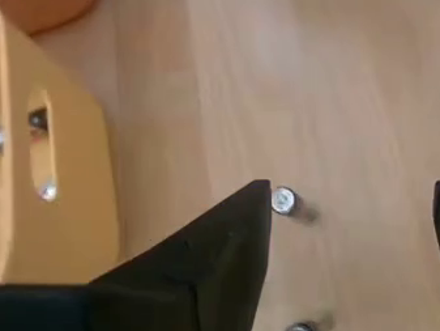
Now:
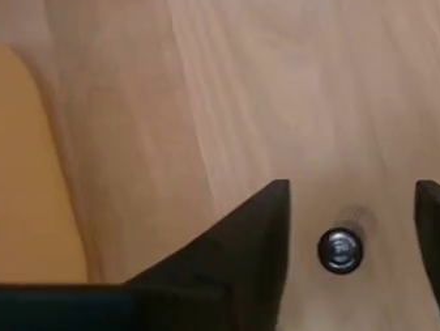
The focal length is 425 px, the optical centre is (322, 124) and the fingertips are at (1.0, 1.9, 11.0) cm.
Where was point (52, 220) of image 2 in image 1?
[104, 209]
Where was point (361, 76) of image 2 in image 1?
[317, 120]
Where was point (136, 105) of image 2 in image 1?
[167, 135]
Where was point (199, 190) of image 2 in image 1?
[203, 192]
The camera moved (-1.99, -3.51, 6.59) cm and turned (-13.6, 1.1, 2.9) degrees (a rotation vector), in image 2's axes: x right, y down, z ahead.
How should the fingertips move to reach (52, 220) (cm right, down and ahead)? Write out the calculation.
Same point in image 1: (104, 209)
Lens distortion: small
Corrected for the turn = (104, 209) rotated by (13.6, -1.1, -2.9) degrees = (100, 118)
Shift in y = 118 - 220 = -102 px
Pixels from centre = 118 - 124 = -6 px
Depth = (focal length * move down - pixels from centre * move ahead) / shift = (425 * (-3.51) - (-6) * 6.59) / (-102) = (-1491.75 - (-39.54)) / (-102) = -1452.21 / (-102) = 14.2 cm
Right of the camera = (x - centre x) * depth / focal length = (52 - 322) * 14.2 / 425 = -9.0 cm
Down from the camera = (y - centre y) * depth / focal length = (220 - 124) * 14.2 / 425 = 3.2 cm
Offset = (right, down, depth) - fingertips = (-9.0, 3.2, 14.2) - (1.0, 1.9, 11.0) = (-10.0, 1.3, 3.2) cm
Between the fingers? no
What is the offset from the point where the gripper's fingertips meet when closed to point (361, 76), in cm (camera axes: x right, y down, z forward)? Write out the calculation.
Same point in image 1: (317, 120)
Lens distortion: small
Corrected for the turn = (317, 120) rotated by (13.6, -1.1, -2.9) degrees = (306, 17)
Shift in y = 17 - 76 = -59 px
Pixels from centre = 17 - 124 = -107 px
Depth = (focal length * move down - pixels from centre * move ahead) / shift = (425 * (-3.51) - (-107) * 6.59) / (-59) = (-1491.75 - (-705.13)) / (-59) = -786.62 / (-59) = 13.3 cm
Right of the camera = (x - centre x) * depth / focal length = (361 - 322) * 13.3 / 425 = 1.2 cm
Down from the camera = (y - centre y) * depth / focal length = (76 - 124) * 13.3 / 425 = -1.5 cm
Offset = (right, down, depth) - fingertips = (1.2, -1.5, 13.3) - (1.0, 1.9, 11.0) = (0.2, -3.4, 2.3) cm
Between the fingers? no
